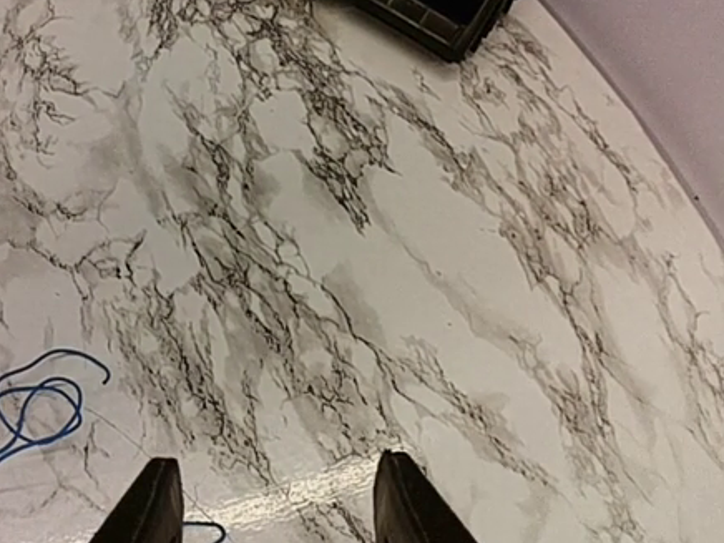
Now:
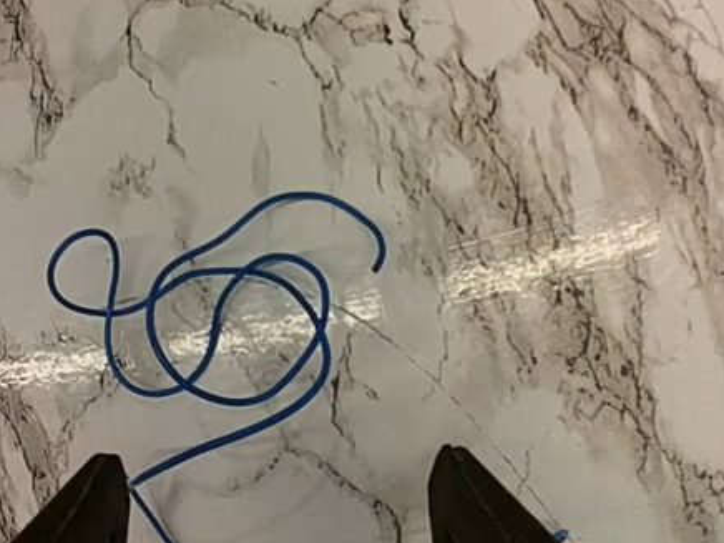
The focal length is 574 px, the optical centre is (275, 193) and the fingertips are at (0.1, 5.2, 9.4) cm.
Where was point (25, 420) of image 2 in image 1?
out of view
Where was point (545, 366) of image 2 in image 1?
[199, 440]
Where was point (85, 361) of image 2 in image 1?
out of view
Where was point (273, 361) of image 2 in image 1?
[52, 437]
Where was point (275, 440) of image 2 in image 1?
[54, 482]
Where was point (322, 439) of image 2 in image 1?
[80, 480]
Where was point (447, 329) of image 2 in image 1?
[144, 421]
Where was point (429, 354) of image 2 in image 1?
[135, 433]
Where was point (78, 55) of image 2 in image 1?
out of view
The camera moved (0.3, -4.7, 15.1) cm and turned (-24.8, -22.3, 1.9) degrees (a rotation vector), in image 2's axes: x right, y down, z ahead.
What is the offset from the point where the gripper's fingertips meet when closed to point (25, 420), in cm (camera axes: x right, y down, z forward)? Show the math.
In image 1: out of view, so can't triangulate
Estimated depth ≈ 17.0 cm
Right of the camera ≈ -8.4 cm
Down from the camera ≈ 7.6 cm
From the fingertips = (right, down, depth) - fingertips = (-8.4, 7.6, 17.0) - (0.1, 5.2, 9.4) = (-8.5, 2.4, 7.6) cm
Between the fingers? no
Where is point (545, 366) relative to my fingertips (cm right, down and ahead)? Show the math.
In image 1: (199, 440)
Lens distortion: noticeable, but triangulation still works here
With the camera's turn undone = (199, 440) rotated by (24.8, 22.3, -1.9) degrees = (431, 176)
Disparity in y = 176 - 366 = -190 px
Pixels from centre = 176 - 193 = -17 px
Depth = (focal length * move down - pixels from centre * move ahead) / disparity = (574 * (-4.7) - (-17) * 15.1) / (-190) = (-2697.8 - (-256.7)) / (-190) = -2441.1 / (-190) = 12.8 cm
Right of the camera ≈ 6.7 cm
Down from the camera ≈ 4.3 cm
From the fingertips = (right, down, depth) - fingertips = (6.7, 4.3, 12.8) - (0.1, 5.2, 9.4) = (6.6, -0.9, 3.4) cm
Between the fingers? no
